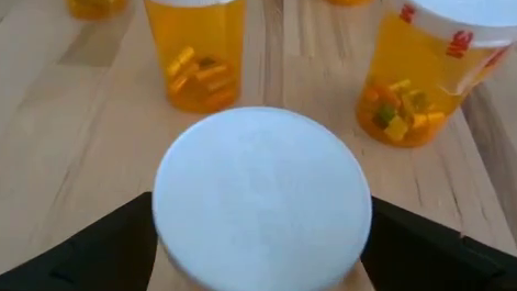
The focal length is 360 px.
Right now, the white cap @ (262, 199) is 3.7 centimetres from the gripper tips.
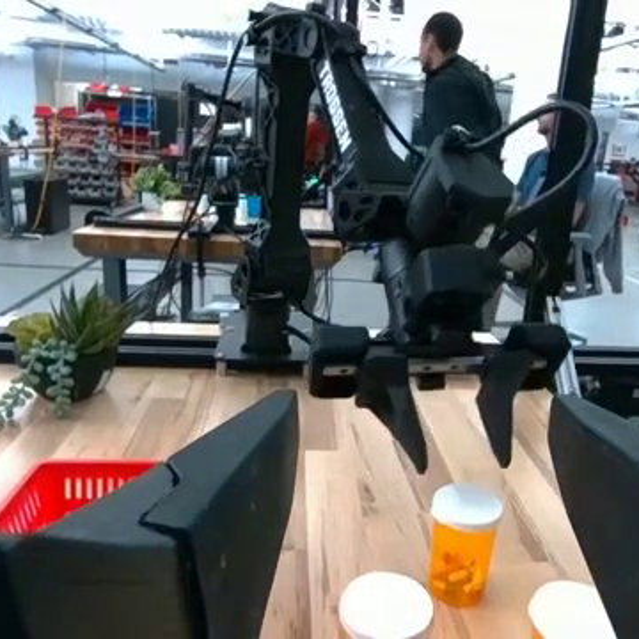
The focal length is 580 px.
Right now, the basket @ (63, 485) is 37.4 centimetres from the gripper tips.
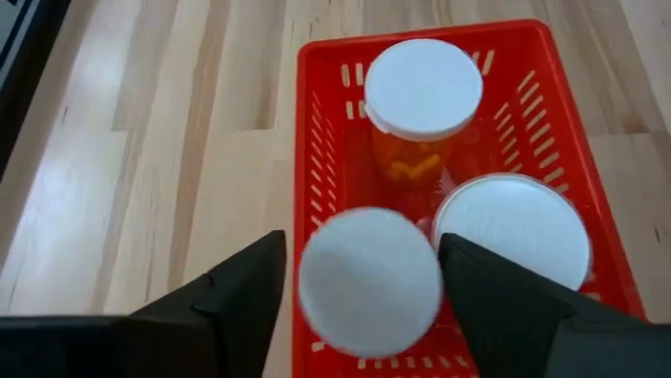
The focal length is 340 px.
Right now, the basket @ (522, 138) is 10.2 centimetres from the gripper tips.
